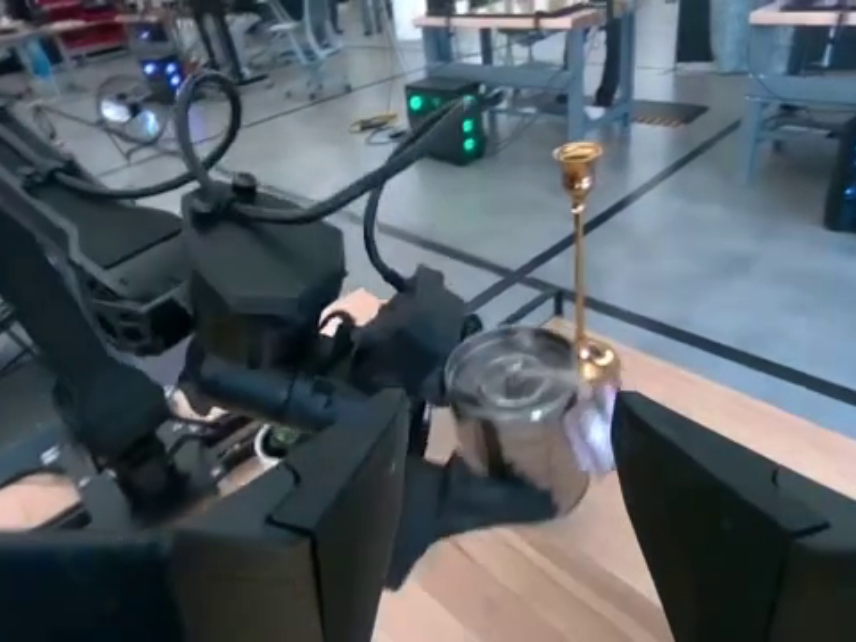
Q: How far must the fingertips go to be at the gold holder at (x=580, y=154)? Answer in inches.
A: About 12.9 in straight-line.
